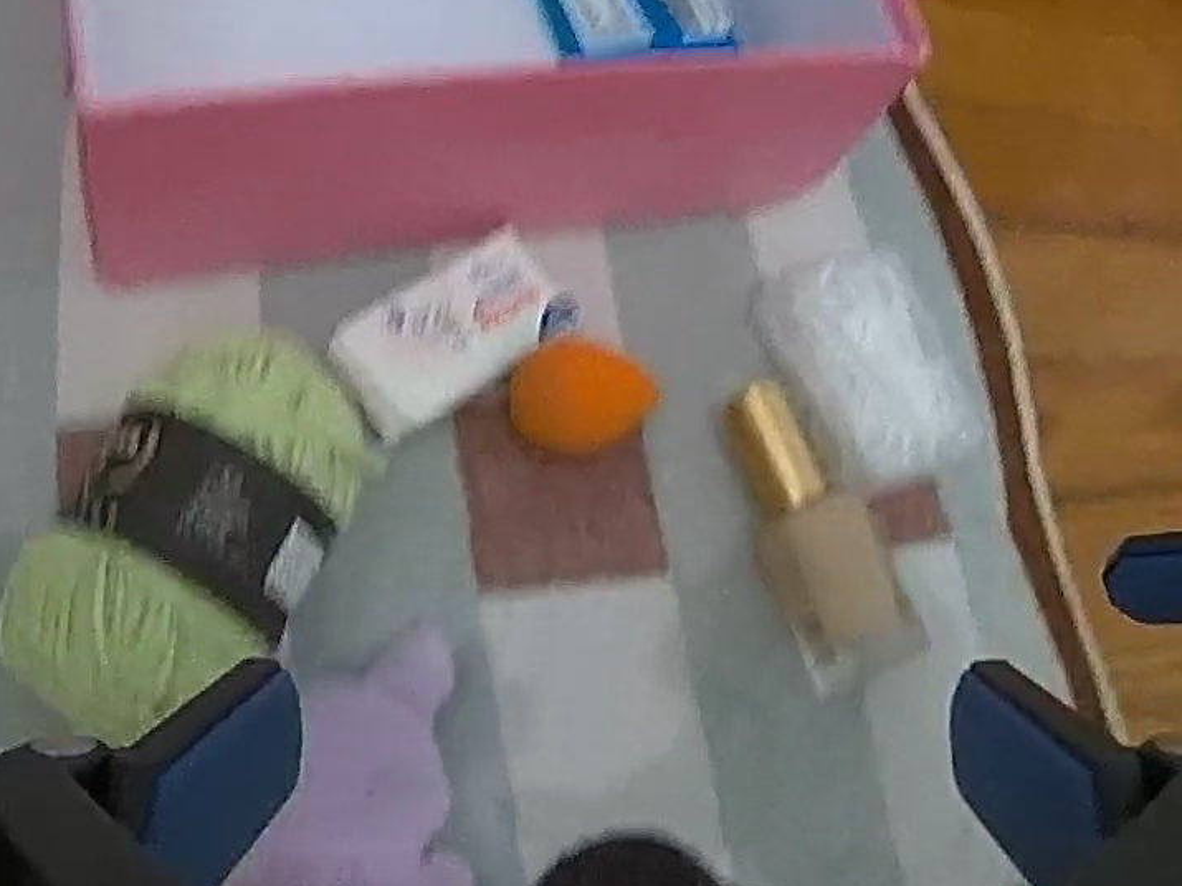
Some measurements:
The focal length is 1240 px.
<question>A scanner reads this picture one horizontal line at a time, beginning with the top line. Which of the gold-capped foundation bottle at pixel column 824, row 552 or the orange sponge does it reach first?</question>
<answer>the orange sponge</answer>
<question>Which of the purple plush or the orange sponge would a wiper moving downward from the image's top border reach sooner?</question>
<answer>the orange sponge</answer>
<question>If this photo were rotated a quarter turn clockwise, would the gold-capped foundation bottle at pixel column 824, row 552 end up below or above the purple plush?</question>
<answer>below</answer>
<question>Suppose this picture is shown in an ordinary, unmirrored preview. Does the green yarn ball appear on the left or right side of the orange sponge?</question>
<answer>left</answer>
